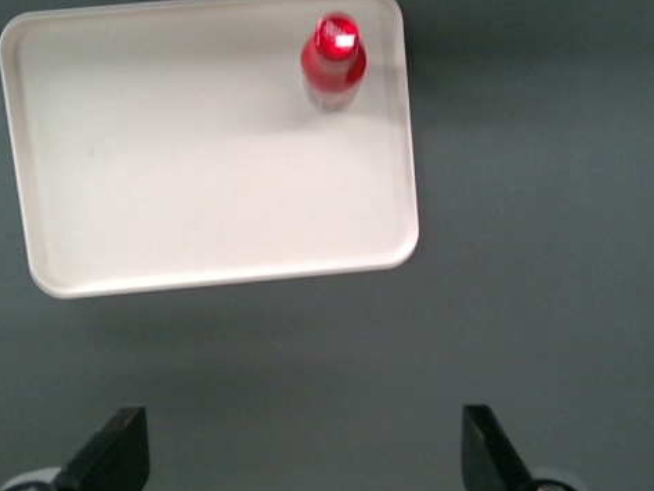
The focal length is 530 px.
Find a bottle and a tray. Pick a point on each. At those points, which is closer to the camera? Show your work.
Bottle: at (333, 54), depth ≈ 35.2 cm
Tray: at (177, 161), depth ≈ 50.2 cm
Comparison: 35.2 < 50.2
Closer to the camera: bottle
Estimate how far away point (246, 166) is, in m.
0.506
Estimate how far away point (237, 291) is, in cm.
52.0
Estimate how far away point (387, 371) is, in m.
0.536
